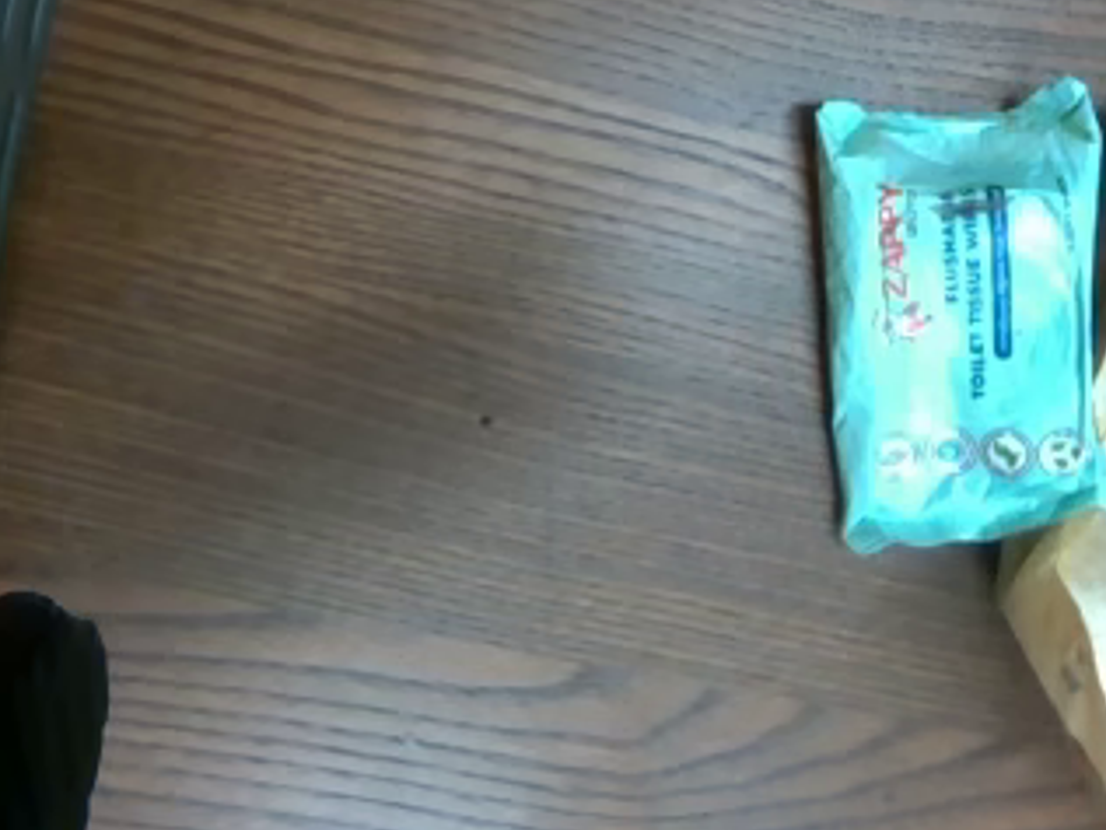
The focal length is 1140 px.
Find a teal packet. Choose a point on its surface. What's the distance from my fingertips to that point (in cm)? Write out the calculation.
Where the fingertips would meet: pixel (618, 666), depth ~ 9.5 cm
Teal packet: pixel (960, 194), depth ~ 30.6 cm
Ahead = object depth - fingertip depth = 30.6 - 9.5 = 21.1 cm
Right of the fingertips ~ 9.0 cm
Down from the fingertips ~ -5.2 cm
Total distance = sqrt(ahead**2 + right**2 + down**2) = sqrt(21.1**2 + 9.0**2 + (-5.2)**2) = 23.5 cm
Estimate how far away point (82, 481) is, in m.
0.312
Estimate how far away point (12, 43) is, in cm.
26.9
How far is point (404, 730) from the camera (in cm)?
32.9
